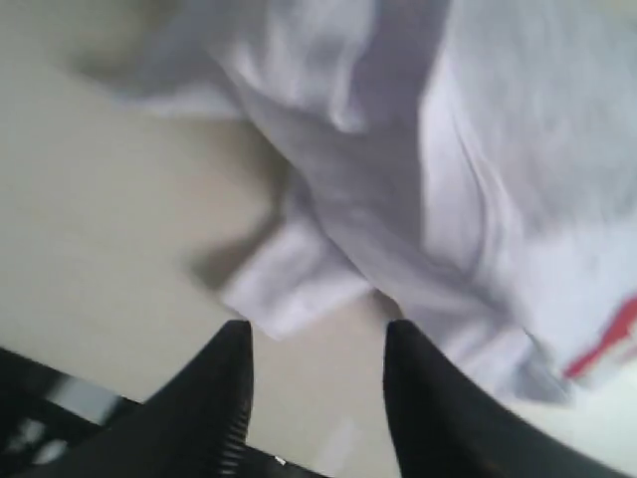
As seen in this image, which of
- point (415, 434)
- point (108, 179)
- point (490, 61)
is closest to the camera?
point (415, 434)

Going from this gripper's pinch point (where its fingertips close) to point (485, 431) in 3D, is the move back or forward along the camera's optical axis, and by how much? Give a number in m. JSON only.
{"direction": "back", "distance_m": 0.048}

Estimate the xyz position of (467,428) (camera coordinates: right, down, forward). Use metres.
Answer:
(0.022, 0.031, 0.073)

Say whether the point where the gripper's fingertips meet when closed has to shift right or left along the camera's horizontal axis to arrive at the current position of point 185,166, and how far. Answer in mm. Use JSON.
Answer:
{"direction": "left", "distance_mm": 73}

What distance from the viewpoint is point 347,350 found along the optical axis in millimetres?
309

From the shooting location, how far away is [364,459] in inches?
13.01

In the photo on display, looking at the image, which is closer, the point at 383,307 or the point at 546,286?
the point at 546,286

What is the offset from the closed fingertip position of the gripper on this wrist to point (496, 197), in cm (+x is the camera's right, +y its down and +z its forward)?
(6.1, -4.1, 5.1)

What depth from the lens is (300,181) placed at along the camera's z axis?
26.9 cm

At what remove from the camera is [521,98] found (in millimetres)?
172

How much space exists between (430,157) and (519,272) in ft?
0.18

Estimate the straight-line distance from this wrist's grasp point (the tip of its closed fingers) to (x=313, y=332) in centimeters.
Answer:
18.6

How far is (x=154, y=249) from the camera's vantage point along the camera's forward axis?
0.27m

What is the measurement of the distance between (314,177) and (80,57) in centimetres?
13.2

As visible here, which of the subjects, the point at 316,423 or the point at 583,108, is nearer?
the point at 583,108

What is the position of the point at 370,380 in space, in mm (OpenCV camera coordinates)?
(35, 104, 317)

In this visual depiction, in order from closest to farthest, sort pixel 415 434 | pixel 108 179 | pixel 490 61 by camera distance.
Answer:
1. pixel 415 434
2. pixel 490 61
3. pixel 108 179

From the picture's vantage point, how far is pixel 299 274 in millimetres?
275

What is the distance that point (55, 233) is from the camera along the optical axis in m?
0.27

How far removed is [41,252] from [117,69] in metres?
0.11

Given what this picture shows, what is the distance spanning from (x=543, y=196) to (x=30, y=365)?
27.9cm

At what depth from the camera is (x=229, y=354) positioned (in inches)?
3.80

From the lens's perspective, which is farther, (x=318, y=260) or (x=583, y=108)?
(x=318, y=260)

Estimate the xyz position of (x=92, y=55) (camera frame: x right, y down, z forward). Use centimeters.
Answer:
(-11.3, -8.3, 24.8)

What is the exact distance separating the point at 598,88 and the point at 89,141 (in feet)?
0.77

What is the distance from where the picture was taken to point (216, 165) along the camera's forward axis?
26.9 centimetres
